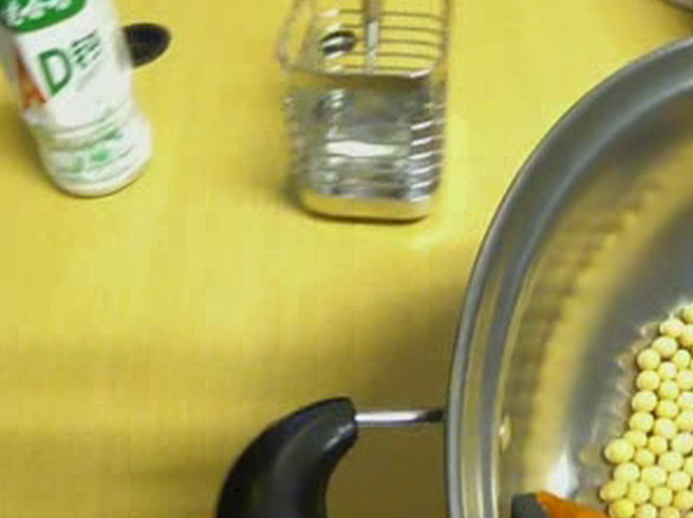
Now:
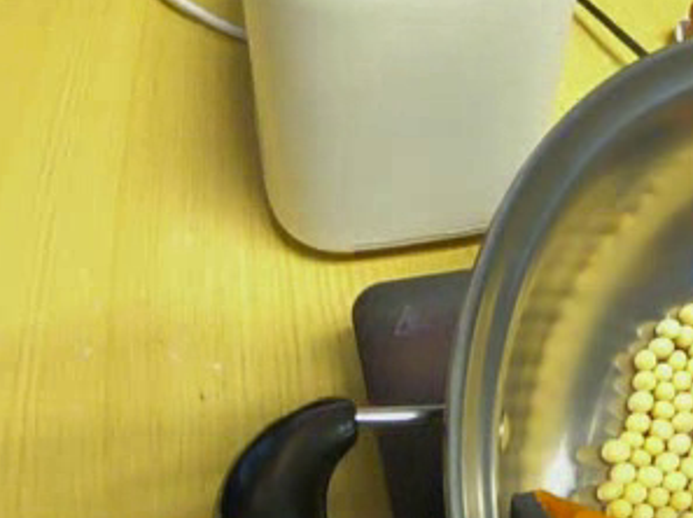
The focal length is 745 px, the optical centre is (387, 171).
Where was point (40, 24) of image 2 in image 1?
out of view
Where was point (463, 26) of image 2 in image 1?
out of view
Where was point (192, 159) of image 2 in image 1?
out of view
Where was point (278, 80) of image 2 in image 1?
out of view
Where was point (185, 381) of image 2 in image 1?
out of view
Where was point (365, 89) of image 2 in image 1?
out of view
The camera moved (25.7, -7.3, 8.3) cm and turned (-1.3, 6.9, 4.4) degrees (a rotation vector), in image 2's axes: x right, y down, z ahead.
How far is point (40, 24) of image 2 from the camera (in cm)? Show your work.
Match in image 1: out of view, so can't triangulate
Estimated depth ≈ 48.9 cm
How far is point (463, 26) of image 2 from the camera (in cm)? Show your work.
Match in image 1: out of view, so can't triangulate
Estimated depth ≈ 24.7 cm
